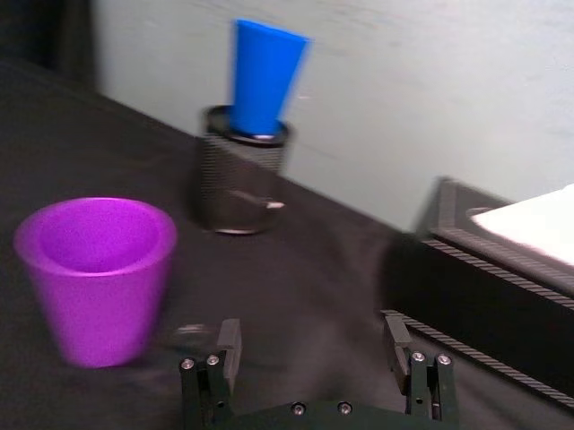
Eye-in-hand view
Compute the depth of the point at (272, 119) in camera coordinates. Its depth is about 301 mm.
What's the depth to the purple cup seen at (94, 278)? Roughly 147 mm.
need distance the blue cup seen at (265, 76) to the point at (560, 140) About 511 mm apart.
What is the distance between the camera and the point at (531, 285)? About 235 mm.
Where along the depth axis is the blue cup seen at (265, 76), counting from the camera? It's 275 mm away.
